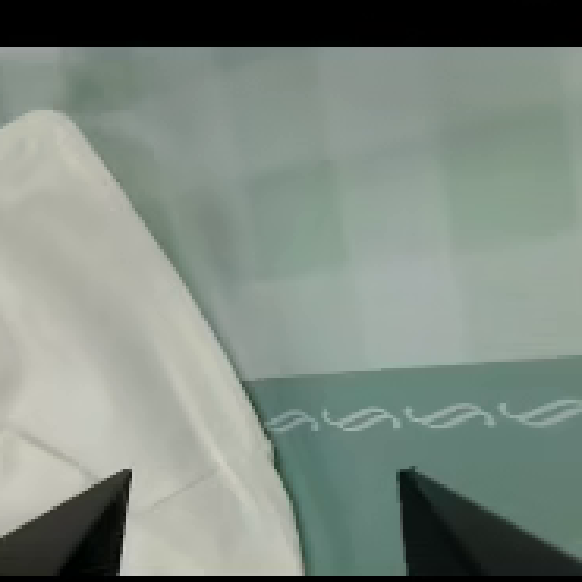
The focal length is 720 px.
Query: Let me know whether the spot at (567, 335) is farther from the camera than 12 centimeters. (Y/N)
Result: Y
Query: Does the spot at (193, 99) appear closer to the camera than the spot at (29, 221) in this picture? (Y/N)
Result: Y
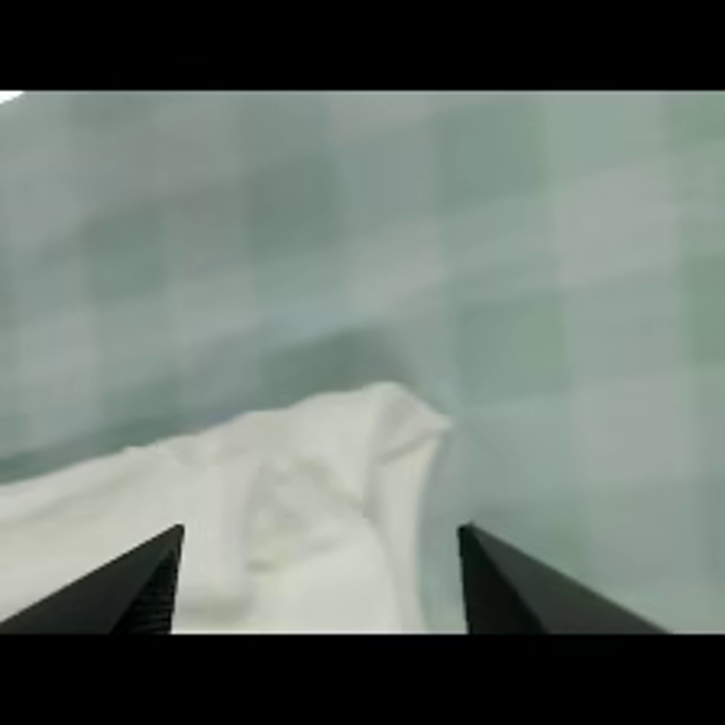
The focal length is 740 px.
Query: Let me know whether the spot at (551, 587) is farther from the camera than 20 centimeters. (Y/N)
Result: N
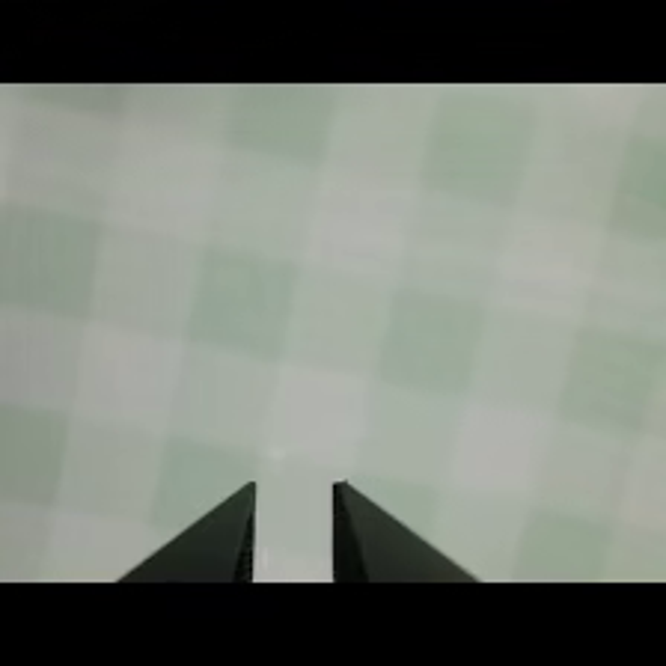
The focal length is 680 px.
Query: Let me know whether the spot at (34, 474) is farther from the camera than 12 centimeters. (Y/N)
Result: Y
